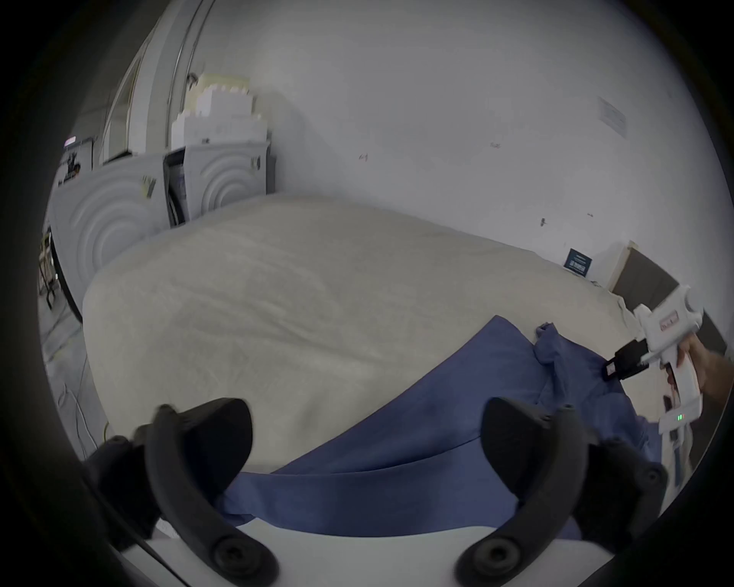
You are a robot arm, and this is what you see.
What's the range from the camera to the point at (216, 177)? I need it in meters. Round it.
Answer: 0.79 meters
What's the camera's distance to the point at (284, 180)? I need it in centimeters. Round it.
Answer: 123 centimeters
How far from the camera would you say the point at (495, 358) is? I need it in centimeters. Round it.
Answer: 28 centimeters
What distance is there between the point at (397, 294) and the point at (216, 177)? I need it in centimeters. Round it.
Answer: 106 centimeters
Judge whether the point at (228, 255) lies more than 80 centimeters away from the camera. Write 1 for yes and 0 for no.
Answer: 0
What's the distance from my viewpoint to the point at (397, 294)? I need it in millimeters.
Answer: 392 millimeters
